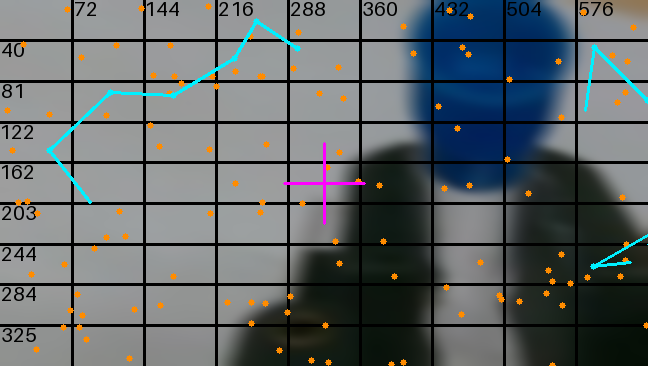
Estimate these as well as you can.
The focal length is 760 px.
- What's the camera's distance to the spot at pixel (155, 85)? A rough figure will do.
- 12 in
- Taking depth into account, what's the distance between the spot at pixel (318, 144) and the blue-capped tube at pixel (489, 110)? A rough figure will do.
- 9 in
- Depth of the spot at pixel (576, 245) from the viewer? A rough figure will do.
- 3 in
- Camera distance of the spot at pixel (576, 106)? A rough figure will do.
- 13 in
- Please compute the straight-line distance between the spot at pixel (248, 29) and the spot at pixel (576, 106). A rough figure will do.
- 6 in
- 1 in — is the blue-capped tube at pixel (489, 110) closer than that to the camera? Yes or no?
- No
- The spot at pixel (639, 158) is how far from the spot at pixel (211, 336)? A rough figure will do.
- 8 in
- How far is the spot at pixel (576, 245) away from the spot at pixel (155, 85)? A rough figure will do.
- 10 in
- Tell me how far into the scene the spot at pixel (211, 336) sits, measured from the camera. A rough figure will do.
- 9 in
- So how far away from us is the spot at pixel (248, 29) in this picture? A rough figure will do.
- 13 in
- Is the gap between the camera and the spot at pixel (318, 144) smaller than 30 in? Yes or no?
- Yes
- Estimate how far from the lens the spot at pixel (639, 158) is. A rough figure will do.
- 12 in
